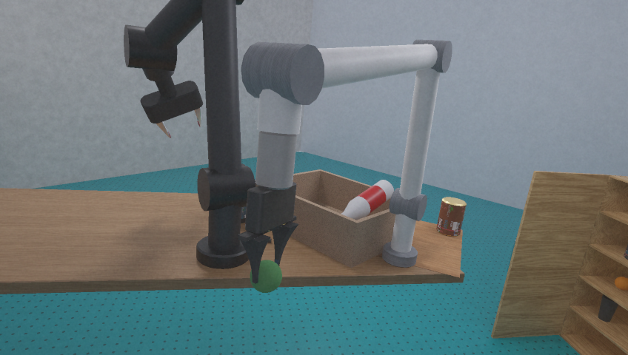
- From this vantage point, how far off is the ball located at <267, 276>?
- 48.0 cm
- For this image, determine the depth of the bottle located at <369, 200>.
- 102.8 cm
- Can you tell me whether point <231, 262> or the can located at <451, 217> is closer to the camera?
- point <231, 262>
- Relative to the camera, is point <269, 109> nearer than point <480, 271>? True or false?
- true
